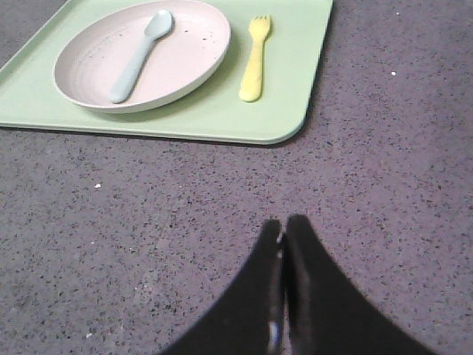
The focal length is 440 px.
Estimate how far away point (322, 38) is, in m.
0.481
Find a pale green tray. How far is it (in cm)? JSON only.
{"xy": [210, 114], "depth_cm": 43.6}
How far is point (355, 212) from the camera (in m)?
0.341
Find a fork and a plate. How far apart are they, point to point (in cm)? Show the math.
Fork: at (260, 26), depth ≈ 52.1 cm
Plate: at (188, 54), depth ≈ 50.6 cm
Gap across the image ≈ 8.9 cm
Depth gap = 52.1 - 50.6 = 1.5 cm
Distance = √(gap across the image² + depth gap²) = √(8.9² + 1.5²) = 9.0 cm
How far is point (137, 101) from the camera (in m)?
0.455
